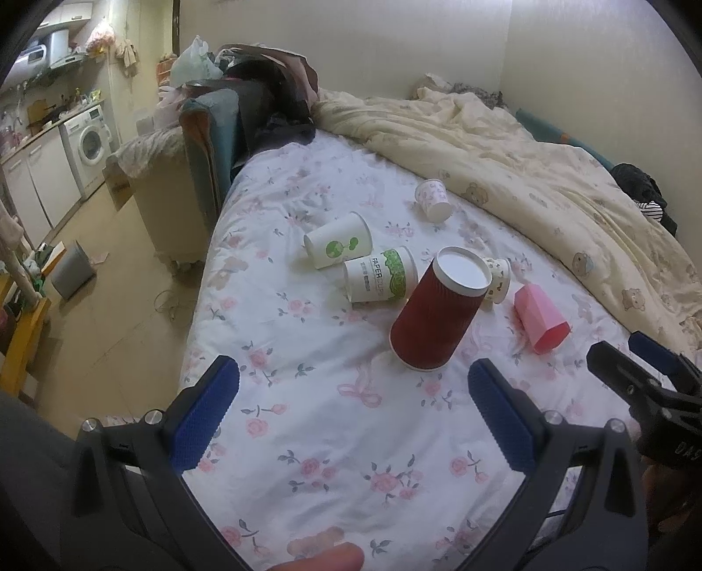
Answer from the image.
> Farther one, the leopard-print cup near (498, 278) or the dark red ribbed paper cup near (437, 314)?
The leopard-print cup
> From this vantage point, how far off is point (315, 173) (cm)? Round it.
59 cm
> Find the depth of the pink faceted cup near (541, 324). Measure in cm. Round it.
30 cm
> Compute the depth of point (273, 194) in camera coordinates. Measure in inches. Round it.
20 in
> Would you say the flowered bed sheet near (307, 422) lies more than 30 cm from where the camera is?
Nope
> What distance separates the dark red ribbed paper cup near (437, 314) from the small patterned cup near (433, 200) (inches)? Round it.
13 in
